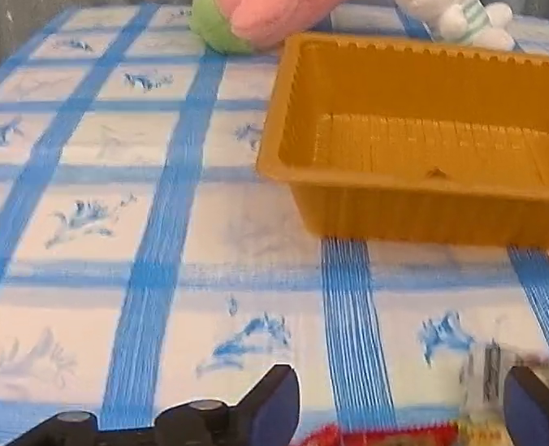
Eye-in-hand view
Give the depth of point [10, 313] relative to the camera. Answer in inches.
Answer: Around 12.9 in.
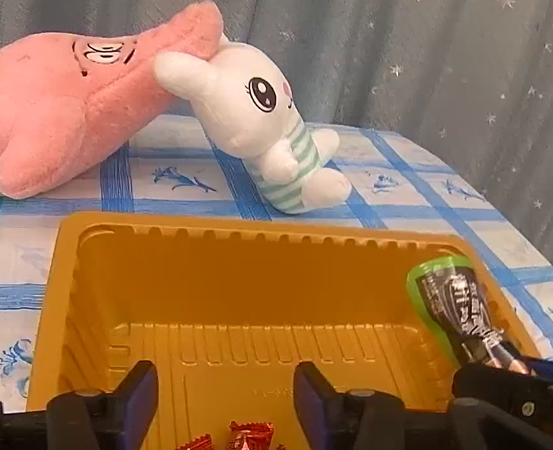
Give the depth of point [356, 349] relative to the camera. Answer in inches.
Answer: Around 12.1 in.
